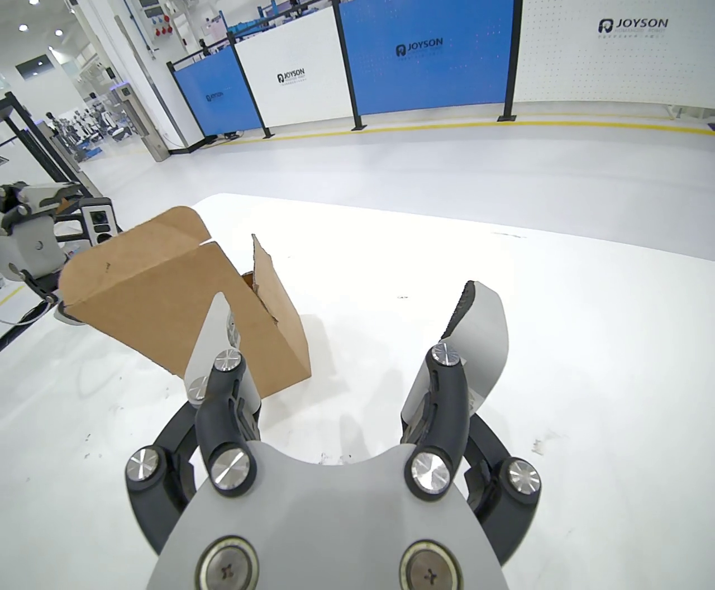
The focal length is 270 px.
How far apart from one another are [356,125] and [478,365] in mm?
3086

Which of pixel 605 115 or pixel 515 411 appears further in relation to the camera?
pixel 605 115

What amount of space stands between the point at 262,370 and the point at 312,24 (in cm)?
315.1

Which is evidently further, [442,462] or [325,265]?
[325,265]

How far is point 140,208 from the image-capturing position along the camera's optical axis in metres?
2.583

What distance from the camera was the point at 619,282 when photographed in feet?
0.772

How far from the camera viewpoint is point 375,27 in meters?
2.032

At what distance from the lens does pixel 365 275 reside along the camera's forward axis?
32.3 centimetres

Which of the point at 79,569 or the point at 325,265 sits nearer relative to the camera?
the point at 79,569

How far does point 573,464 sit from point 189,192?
309.4cm

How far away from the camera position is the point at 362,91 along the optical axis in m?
2.424

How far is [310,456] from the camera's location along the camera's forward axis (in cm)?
20.3

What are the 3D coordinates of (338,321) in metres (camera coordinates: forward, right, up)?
(0.285, -0.010, -0.031)

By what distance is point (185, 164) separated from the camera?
10.983 feet

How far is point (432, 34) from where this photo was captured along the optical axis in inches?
74.51

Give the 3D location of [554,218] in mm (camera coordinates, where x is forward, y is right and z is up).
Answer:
(1237, 974, 349)

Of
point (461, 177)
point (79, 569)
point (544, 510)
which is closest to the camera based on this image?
point (544, 510)

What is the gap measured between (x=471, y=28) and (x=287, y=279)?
249.1cm

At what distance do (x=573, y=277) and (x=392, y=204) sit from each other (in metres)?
1.468

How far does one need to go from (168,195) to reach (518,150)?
302.4 centimetres

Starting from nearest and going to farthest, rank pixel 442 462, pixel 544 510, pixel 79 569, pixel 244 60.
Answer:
pixel 442 462 → pixel 544 510 → pixel 79 569 → pixel 244 60

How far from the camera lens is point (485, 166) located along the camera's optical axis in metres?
1.666

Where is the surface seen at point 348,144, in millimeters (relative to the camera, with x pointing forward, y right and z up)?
(2494, 4, 1367)
